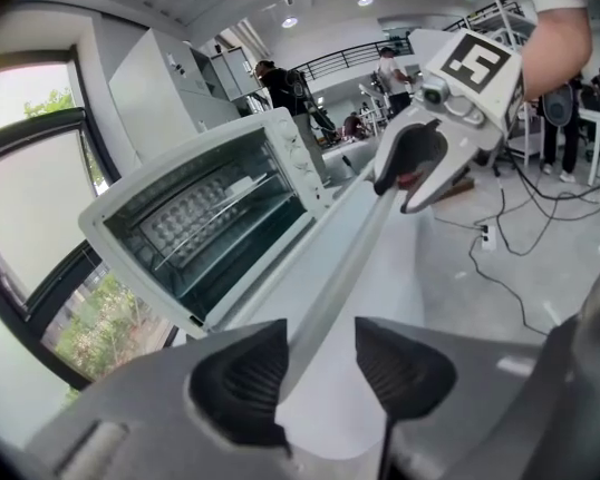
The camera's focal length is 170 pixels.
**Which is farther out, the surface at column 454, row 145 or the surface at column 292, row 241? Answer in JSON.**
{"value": "surface at column 292, row 241"}

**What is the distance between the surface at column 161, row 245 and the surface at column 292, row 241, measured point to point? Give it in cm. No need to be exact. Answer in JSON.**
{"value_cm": 34}

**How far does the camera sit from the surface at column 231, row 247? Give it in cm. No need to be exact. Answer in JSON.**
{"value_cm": 30}

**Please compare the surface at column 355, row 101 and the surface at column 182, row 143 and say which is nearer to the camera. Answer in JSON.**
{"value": "surface at column 182, row 143"}

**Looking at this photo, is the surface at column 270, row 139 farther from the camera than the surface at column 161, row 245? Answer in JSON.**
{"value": false}

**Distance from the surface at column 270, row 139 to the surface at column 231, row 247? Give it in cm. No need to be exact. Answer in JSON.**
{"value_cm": 22}

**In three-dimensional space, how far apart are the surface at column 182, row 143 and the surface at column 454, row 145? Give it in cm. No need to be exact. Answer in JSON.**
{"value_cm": 33}

